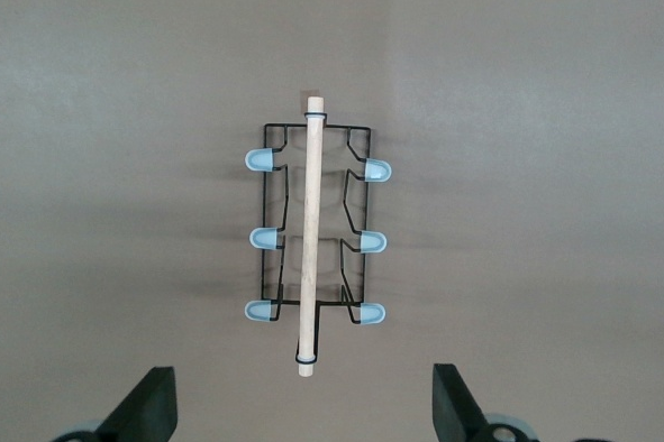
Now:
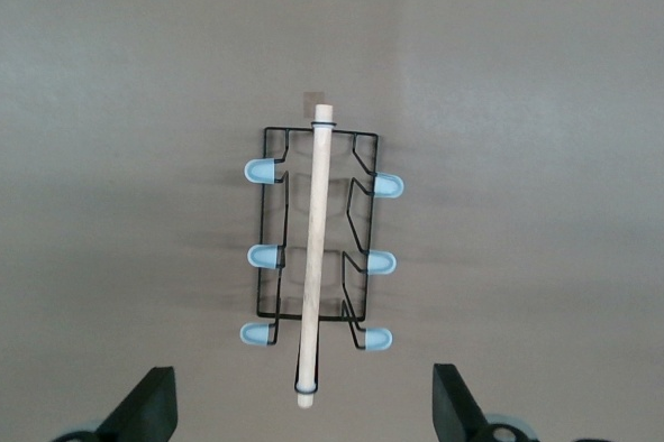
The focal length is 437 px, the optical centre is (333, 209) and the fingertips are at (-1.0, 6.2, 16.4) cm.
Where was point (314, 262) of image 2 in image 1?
[310, 241]
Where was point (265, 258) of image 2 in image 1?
[266, 240]
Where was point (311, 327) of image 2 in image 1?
[309, 300]
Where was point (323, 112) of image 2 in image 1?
[314, 104]
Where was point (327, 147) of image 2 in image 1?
[319, 135]
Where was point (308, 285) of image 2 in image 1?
[305, 262]
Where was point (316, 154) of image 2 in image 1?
[309, 141]
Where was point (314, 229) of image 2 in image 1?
[309, 211]
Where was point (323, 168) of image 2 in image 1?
[316, 153]
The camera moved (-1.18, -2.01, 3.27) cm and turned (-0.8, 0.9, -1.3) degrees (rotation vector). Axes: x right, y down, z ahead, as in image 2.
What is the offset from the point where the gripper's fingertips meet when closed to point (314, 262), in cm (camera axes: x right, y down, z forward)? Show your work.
In image 1: (310, 241)
Lens distortion: small
With the camera's turn undone = (310, 241) rotated by (0.8, -0.9, 1.3) degrees = (302, 234)
Disparity in y = 234 - 262 = -28 px
Pixels from centre = 234 - 209 = 25 px
Depth = (focal length × move down - pixels from centre × move ahead) / disparity = (437 × (-2.01) - 25 × 3.27) / (-28) = (-878.37 - 81.75) / (-28) = -960.12 / (-28) = 34.3 cm
Right of the camera = (x - centre x) × depth / focal length = (314 - 333) × 34.3 / 437 = -1.5 cm
Down from the camera = (y - centre y) × depth / focal length = (262 - 209) × 34.3 / 437 = 4.2 cm
From the fingertips = (right, down, depth) - fingertips = (-1.5, 4.2, 34.3) - (-1.0, 6.2, 16.4) = (-0.5, -2.0, 17.9) cm
Between the fingers? no
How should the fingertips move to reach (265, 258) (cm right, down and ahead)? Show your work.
In image 1: (266, 240)
Lens distortion: small
With the camera's turn undone = (266, 240) rotated by (0.8, -0.9, 1.3) degrees = (258, 232)
Disparity in y = 232 - 258 = -26 px
Pixels from centre = 232 - 209 = 23 px
Depth = (focal length × move down - pixels from centre × move ahead) / disparity = (437 × (-2.01) - 23 × 3.27) / (-26) = (-878.37 - 75.21) / (-26) = -953.58 / (-26) = 36.7 cm
Right of the camera = (x - centre x) × depth / focal length = (265 - 333) × 36.7 / 437 = -5.7 cm
Down from the camera = (y - centre y) × depth / focal length = (258 - 209) × 36.7 / 437 = 4.1 cm
From the fingertips = (right, down, depth) - fingertips = (-5.7, 4.1, 36.7) - (-1.0, 6.2, 16.4) = (-4.7, -2.1, 20.3) cm
Between the fingers? no
